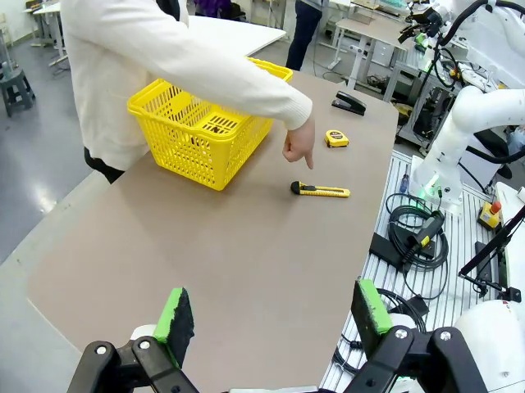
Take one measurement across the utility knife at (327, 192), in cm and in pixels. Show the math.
Physical size ≈ 14.4 cm
Edge pixels: (290, 186), (348, 196)
Size in the image = √((348 − 290)² + (196 − 186)²) = 59 px
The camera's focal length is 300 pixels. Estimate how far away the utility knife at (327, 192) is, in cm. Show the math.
Distance = focal length × physical size ÷ size in the image = 300 × 14.4 ÷ 59 = 73.2 cm
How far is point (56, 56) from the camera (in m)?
3.285
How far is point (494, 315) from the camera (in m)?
0.273
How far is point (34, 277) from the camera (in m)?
0.473
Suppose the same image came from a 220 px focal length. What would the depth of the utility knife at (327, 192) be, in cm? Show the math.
Distance = focal length × physical size ÷ size in the image = 220 × 14.4 ÷ 59 = 53.7 cm
